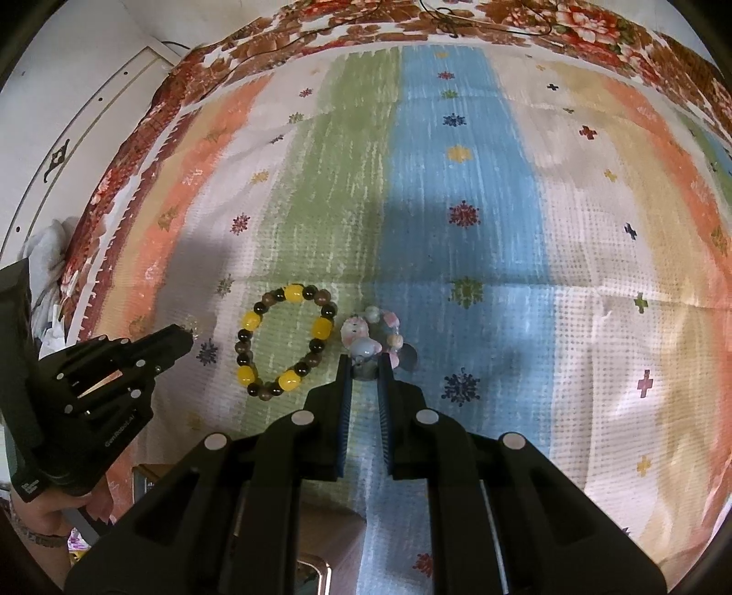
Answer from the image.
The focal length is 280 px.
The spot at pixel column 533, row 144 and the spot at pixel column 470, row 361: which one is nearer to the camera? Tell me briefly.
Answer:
That would be the spot at pixel column 470, row 361.
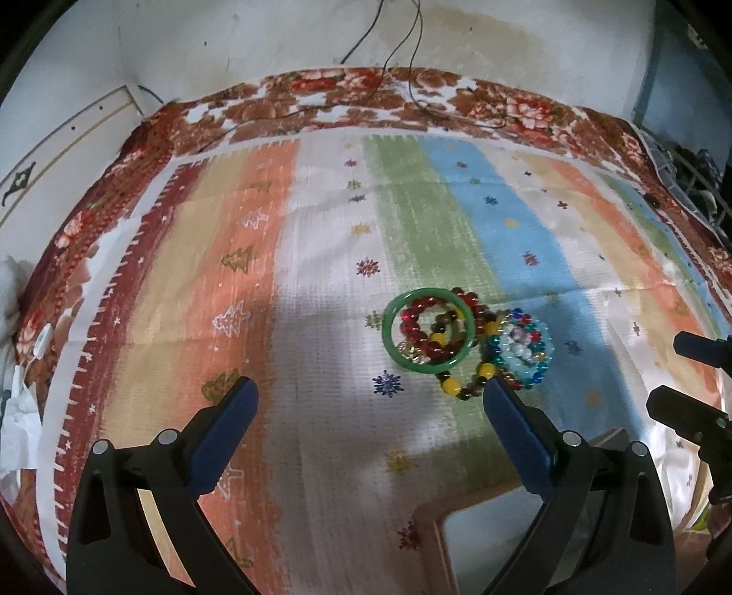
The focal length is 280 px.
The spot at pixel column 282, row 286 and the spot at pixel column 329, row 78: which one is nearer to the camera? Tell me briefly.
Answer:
That would be the spot at pixel column 282, row 286.
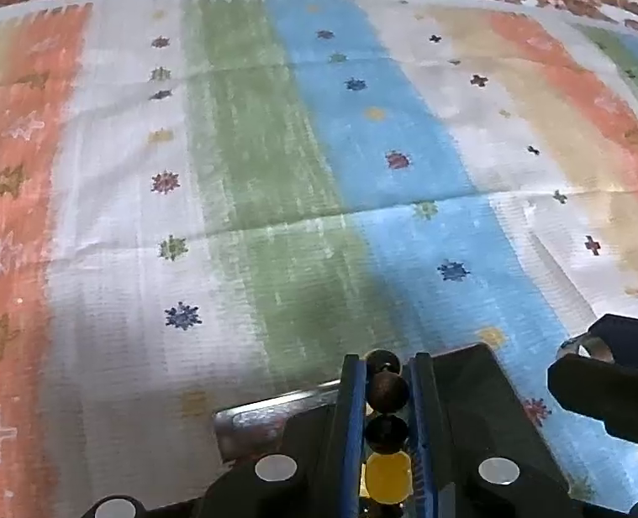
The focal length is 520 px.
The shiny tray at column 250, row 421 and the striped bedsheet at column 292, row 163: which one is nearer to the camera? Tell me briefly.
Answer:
That would be the shiny tray.
